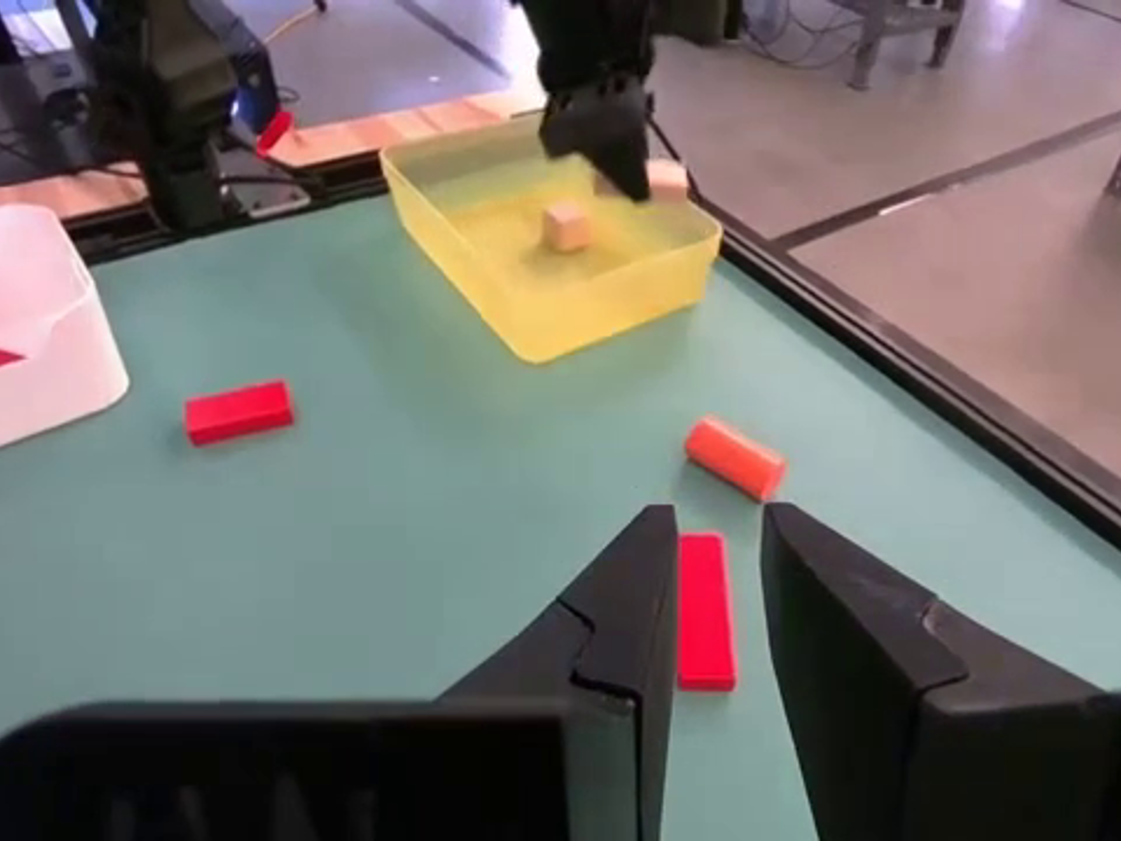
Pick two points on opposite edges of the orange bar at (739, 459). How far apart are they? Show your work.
Real span ≈ 6.5 cm
Edge pixels: (693, 432), (779, 483)
Span in pixels = √((779 − 693)² + (483 − 432)²) = 100 px
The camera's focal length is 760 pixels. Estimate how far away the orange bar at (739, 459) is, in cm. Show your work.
Depth = focal length × real span ÷ span in pixels = 760 × 6.5 ÷ 100 = 49.4 cm
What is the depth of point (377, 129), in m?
0.803
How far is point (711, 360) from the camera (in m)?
0.583
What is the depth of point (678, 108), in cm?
313.2
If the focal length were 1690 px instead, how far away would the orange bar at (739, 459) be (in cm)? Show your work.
Depth = focal length × real span ÷ span in pixels = 1690 × 6.5 ÷ 100 = 109.8 cm
